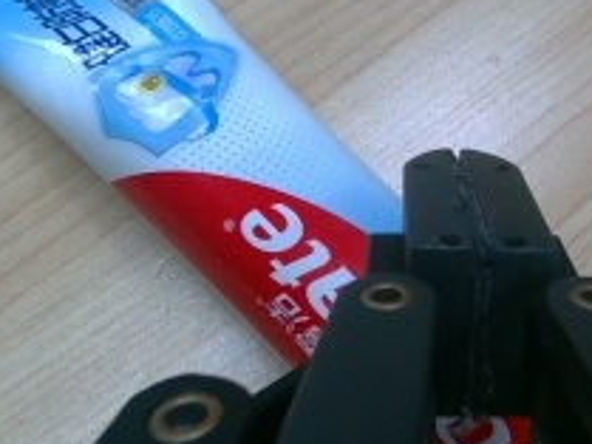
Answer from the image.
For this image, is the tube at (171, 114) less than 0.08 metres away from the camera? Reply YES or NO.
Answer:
NO.
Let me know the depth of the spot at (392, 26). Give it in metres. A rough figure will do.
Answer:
~0.17 metres.
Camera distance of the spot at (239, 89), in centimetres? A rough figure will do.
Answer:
~13 centimetres.
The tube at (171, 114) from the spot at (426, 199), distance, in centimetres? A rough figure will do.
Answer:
~6 centimetres.
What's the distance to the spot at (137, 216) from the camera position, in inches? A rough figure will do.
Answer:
~6 inches.
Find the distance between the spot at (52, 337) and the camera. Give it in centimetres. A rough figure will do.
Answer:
~14 centimetres.
